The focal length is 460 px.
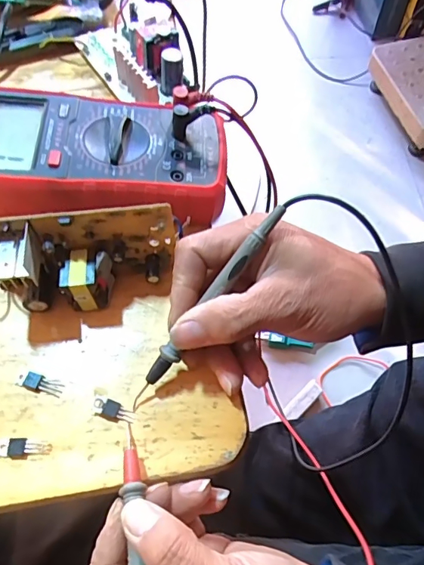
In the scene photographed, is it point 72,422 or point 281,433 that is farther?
point 281,433

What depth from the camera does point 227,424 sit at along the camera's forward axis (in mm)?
272

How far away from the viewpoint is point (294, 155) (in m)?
1.203

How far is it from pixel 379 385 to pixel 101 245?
0.317 m

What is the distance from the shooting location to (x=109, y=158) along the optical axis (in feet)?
1.033

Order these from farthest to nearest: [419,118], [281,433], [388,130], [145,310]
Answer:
[388,130], [419,118], [281,433], [145,310]

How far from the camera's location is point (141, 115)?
0.339 m

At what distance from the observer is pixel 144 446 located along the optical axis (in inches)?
10.53

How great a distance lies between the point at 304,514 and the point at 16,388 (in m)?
0.279

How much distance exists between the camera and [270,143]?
4.139ft

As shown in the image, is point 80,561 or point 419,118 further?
point 419,118

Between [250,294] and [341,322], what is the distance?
0.056 m

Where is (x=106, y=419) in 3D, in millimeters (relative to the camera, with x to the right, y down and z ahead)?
(-63, 82, 274)

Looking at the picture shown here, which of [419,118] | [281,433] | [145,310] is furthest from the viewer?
[419,118]

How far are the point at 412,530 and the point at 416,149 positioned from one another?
93.8cm

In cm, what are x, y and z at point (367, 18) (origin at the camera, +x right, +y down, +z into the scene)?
(45.0, -76.0, 134.5)

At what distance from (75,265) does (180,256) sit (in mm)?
70

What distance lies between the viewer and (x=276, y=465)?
0.434 metres

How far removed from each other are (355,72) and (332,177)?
35.7 centimetres

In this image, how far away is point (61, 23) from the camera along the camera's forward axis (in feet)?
1.400

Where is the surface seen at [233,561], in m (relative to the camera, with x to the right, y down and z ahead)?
(0.010, 0.134, 0.214)

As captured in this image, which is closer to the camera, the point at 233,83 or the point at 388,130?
the point at 233,83

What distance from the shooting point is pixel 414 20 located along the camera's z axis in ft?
4.008
